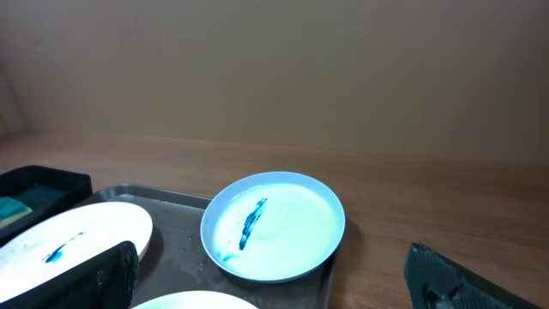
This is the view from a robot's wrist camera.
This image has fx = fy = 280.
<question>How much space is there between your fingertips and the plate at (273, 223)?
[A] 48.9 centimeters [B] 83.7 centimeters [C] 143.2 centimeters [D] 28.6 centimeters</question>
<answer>D</answer>
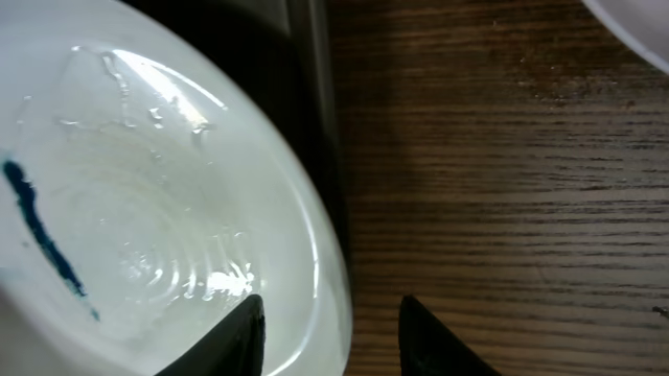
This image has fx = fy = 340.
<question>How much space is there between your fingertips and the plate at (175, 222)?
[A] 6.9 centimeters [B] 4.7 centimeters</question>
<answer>A</answer>
